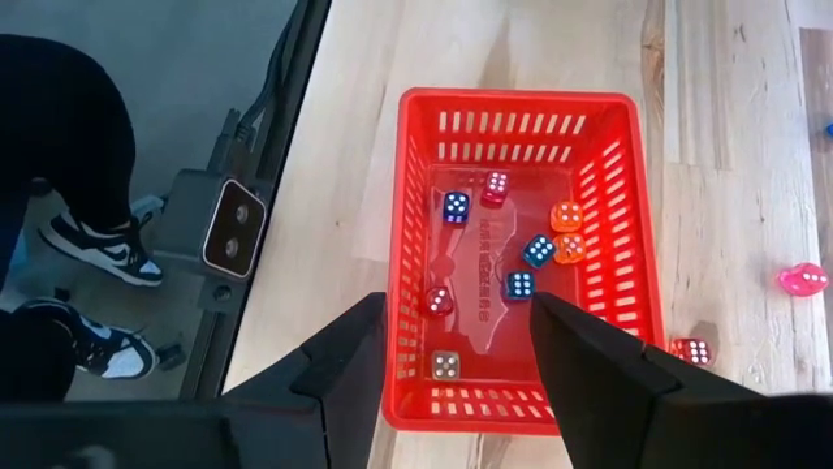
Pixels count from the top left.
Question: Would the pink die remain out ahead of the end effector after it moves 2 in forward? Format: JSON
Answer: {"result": true}

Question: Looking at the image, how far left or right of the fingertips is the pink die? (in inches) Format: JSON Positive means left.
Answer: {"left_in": -7.6}

